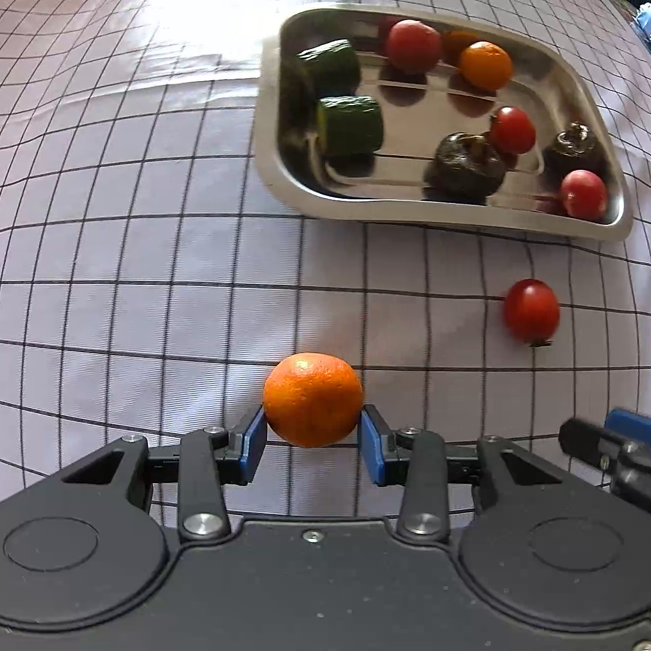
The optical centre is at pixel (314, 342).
(1) Give the 3D coordinates of the dark grid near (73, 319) relative to the camera origin, in cm, with the axis convention x right, y down, z forward.
Solution: (-14.7, -0.5, 19.2)
